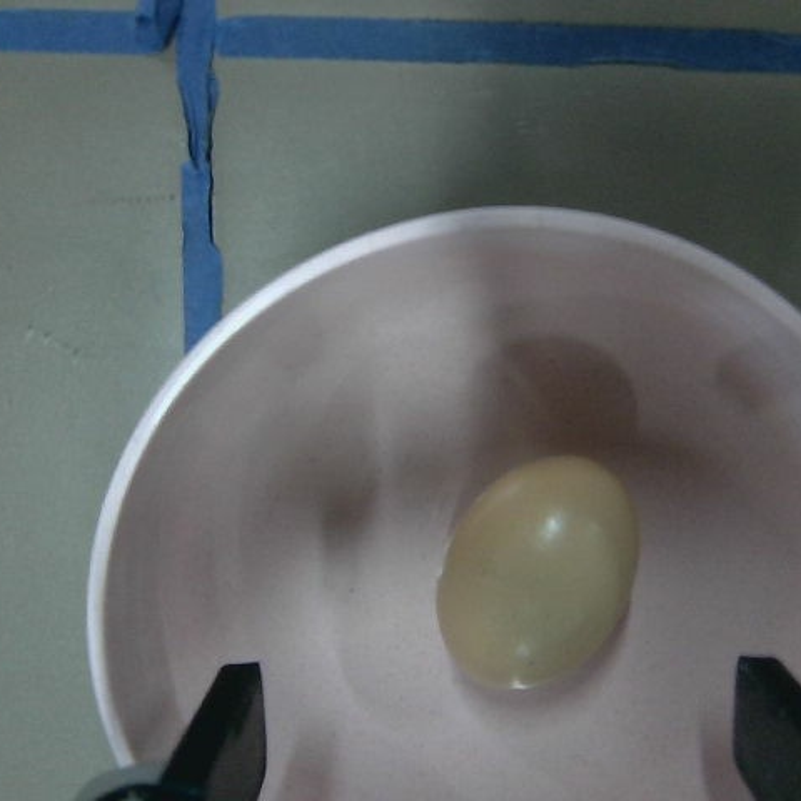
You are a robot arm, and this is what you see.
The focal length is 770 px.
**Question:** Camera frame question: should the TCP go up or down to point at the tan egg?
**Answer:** up

